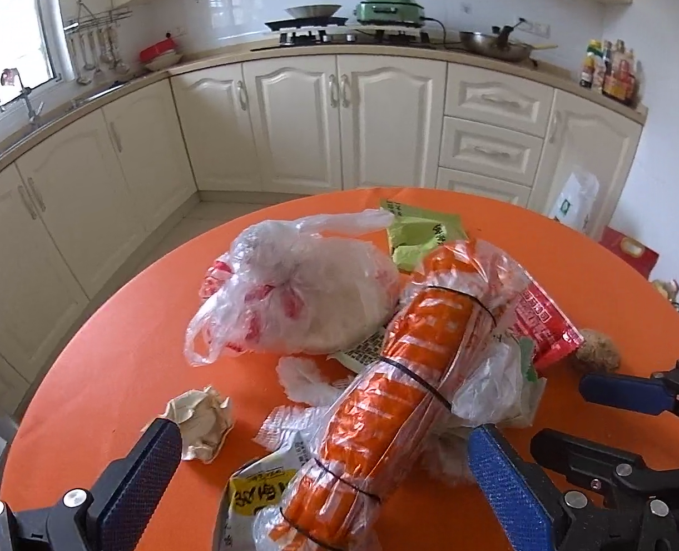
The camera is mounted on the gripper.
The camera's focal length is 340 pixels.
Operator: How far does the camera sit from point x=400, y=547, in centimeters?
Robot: Close to 12.4 cm.
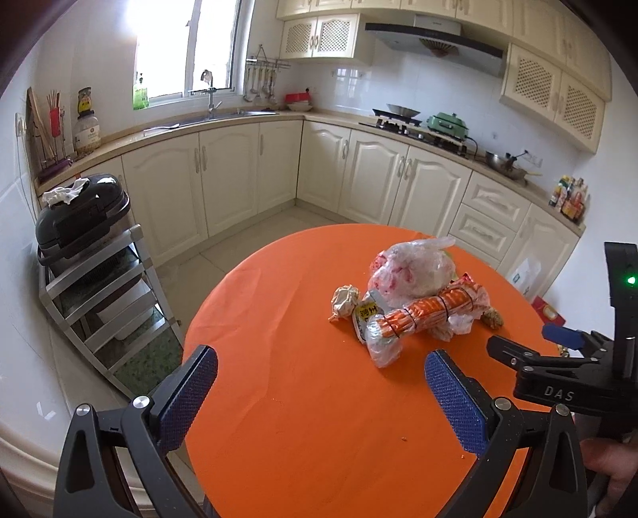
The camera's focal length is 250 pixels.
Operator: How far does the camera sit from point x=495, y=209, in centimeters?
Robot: Close to 127.2 cm.
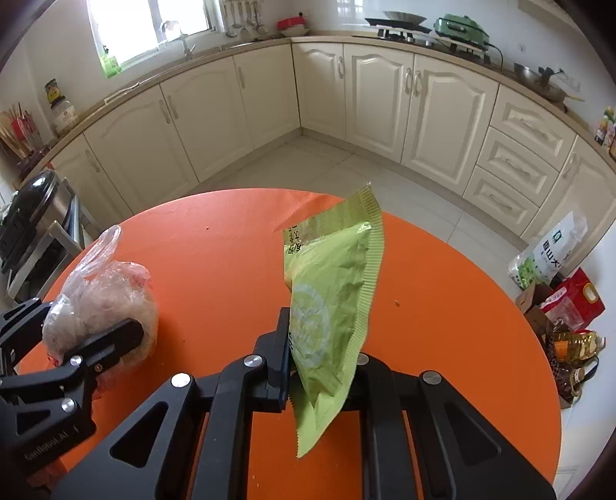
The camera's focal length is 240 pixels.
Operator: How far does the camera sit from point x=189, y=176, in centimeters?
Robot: Close to 121.9 cm.
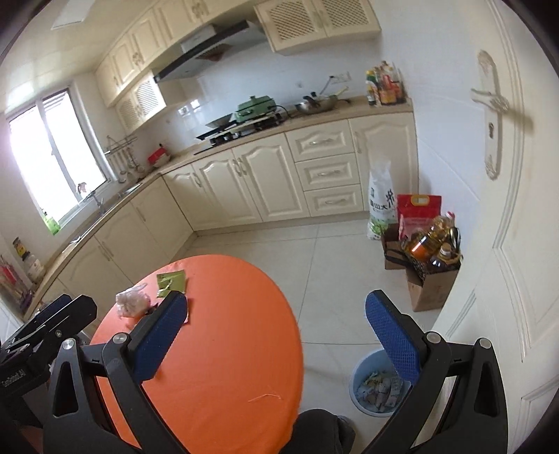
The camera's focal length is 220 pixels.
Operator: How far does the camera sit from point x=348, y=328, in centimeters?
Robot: Close to 93.3 cm.
